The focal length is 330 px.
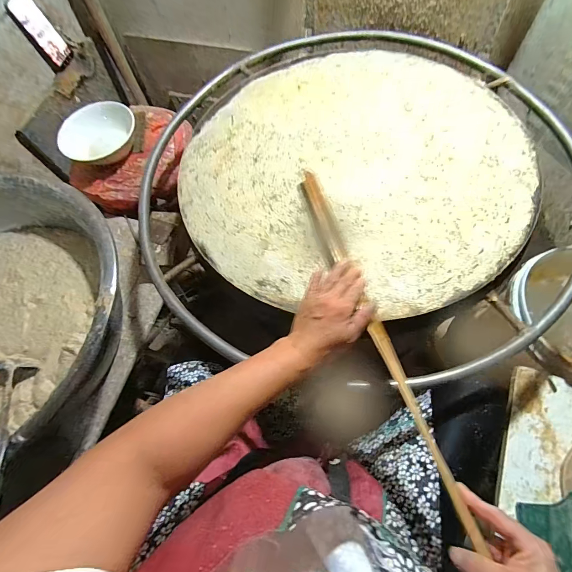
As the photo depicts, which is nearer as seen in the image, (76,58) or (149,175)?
(149,175)

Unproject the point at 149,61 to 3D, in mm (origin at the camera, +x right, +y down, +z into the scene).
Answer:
(-449, -751, 1152)

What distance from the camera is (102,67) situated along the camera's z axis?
111.5 centimetres

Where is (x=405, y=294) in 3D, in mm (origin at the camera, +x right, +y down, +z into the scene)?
(178, 12, 470)

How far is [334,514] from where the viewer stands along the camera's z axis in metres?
0.20

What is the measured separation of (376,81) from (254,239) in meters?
0.45

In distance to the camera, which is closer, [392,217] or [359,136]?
[392,217]

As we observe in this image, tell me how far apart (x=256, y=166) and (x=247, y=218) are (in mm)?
116

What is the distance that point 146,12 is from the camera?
40.26 inches

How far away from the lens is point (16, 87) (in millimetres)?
932

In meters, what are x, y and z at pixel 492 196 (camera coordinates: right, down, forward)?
(0.346, -0.150, 0.524)

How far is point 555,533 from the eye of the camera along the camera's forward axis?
0.46 m

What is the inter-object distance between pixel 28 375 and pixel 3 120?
2.260ft

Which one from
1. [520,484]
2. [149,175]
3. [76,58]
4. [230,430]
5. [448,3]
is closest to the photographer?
[230,430]

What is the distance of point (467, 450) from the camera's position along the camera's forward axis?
0.45 meters

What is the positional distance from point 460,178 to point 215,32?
894 millimetres

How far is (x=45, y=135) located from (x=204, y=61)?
1.742ft

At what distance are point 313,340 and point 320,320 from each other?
0.088 feet

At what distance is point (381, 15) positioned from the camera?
2.737 ft

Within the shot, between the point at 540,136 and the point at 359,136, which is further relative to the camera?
the point at 540,136

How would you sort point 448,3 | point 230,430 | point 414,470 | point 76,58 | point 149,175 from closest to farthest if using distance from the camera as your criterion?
point 230,430 → point 414,470 → point 149,175 → point 448,3 → point 76,58

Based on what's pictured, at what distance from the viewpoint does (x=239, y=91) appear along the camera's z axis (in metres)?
0.73

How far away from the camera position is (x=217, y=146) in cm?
65.7
